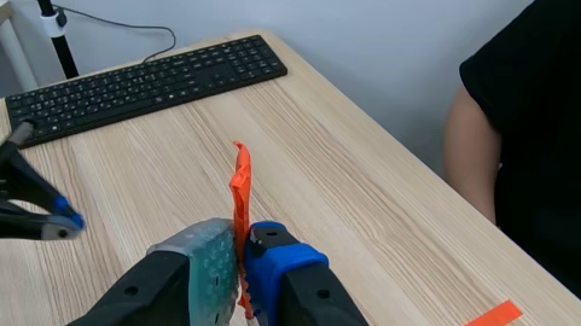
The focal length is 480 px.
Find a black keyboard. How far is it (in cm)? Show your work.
Location: (149, 85)
Opposite edges: (9, 124), (274, 53)
Span in pixels = sqrt((274 - 9)**2 + (124 - 53)**2) = 274 px
True span ~ 41.7 cm
Depth = focal length * true span / span in pixels = 480 * 41.7 / 274 = 73.1 cm
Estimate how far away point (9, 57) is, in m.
1.000
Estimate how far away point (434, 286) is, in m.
0.506
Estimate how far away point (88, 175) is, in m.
0.617
